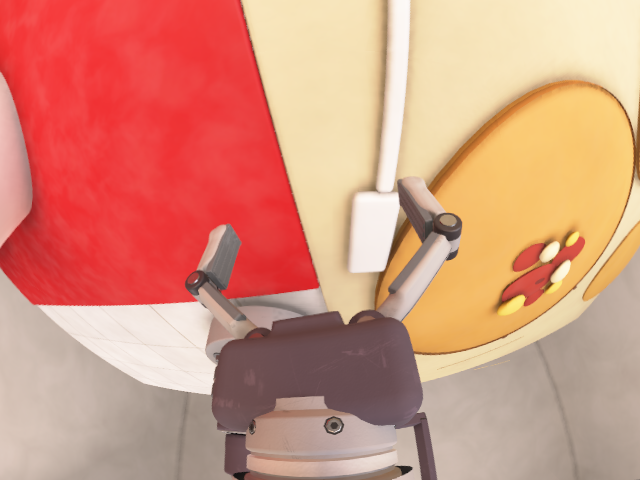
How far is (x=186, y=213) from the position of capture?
0.190 metres

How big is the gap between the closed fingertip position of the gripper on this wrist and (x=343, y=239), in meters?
0.098

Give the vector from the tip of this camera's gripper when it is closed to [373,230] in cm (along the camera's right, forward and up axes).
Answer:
(4.9, 7.2, -0.7)

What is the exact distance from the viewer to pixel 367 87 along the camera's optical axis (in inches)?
5.32

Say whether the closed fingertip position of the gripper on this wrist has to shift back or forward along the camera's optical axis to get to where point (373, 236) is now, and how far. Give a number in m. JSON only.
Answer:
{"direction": "forward", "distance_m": 0.076}

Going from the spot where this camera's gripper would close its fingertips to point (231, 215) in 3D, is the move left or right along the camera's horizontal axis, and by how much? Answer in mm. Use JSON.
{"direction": "left", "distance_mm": 70}

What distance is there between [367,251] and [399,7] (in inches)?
7.60

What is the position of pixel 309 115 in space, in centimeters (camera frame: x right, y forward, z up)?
(-0.7, 14.8, 8.3)

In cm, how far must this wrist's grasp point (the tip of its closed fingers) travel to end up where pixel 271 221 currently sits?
8.1

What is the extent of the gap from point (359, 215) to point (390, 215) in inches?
1.02

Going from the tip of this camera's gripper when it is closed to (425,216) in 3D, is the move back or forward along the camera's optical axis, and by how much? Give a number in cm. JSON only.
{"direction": "back", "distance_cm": 3.7}

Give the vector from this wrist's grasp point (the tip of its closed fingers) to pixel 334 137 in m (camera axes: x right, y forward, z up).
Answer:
(0.014, 0.030, 0.056)

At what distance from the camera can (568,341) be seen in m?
1.241

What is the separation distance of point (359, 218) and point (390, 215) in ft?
0.084

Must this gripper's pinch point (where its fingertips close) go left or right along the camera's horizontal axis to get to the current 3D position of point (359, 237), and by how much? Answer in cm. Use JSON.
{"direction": "right", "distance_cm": 3.7}

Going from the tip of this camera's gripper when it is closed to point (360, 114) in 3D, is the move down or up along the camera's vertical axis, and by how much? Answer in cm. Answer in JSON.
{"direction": "up", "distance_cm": 6.9}

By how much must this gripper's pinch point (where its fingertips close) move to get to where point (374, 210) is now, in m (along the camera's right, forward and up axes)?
(0.047, 0.058, 0.008)

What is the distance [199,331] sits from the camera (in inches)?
13.84

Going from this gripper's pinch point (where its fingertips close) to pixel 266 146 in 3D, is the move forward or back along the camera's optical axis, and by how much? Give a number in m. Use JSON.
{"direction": "forward", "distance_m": 0.029}

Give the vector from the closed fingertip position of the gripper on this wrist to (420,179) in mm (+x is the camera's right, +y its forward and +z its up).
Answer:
(53, -19, 14)
